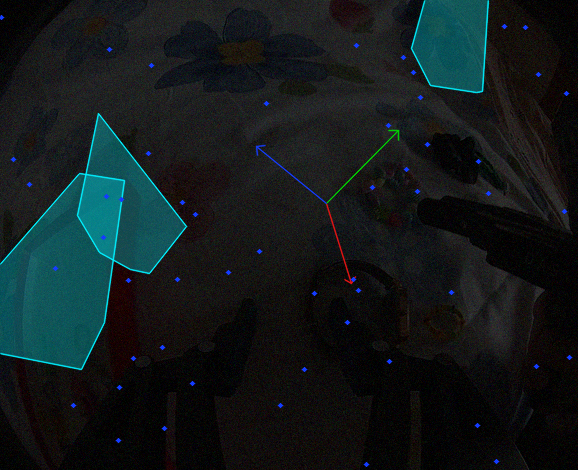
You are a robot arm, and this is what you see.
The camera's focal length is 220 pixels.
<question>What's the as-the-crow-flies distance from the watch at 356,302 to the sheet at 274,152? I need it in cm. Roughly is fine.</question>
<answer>13</answer>
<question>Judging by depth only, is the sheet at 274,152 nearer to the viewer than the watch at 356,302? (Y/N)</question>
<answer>N</answer>
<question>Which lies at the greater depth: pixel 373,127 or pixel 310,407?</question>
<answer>pixel 373,127</answer>
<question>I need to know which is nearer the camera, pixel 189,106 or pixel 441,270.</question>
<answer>pixel 441,270</answer>
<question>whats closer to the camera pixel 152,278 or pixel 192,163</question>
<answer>pixel 152,278</answer>
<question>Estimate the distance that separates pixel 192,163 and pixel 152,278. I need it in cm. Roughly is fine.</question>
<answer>10</answer>
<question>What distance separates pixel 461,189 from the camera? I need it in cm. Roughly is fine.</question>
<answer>17</answer>
